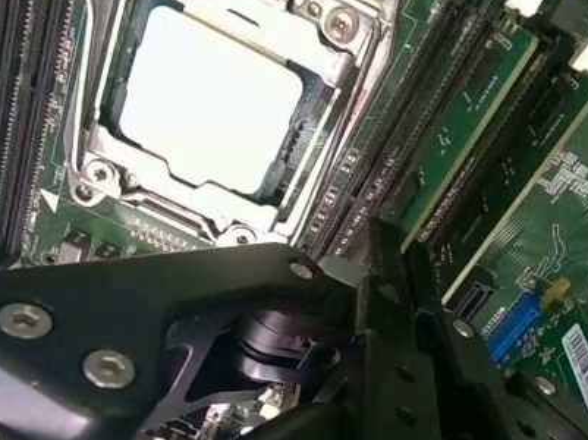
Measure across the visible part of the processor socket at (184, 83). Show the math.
Actual size ≈ 7.8 cm
Edges: (81, 66), (363, 113)
Size in the image = √((363 - 81)² + (113 - 66)²) = 286 px
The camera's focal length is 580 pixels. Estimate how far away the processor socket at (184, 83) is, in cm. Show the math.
Depth = focal length · actual size / size in the image = 580 · 7.8 / 286 = 15.8 cm
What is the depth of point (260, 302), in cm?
10.5
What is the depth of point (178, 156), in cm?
16.7
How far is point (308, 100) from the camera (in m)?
0.16
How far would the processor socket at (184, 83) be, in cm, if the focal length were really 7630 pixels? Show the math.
Depth = focal length · actual size / size in the image = 7630 · 7.8 / 286 = 208.1 cm
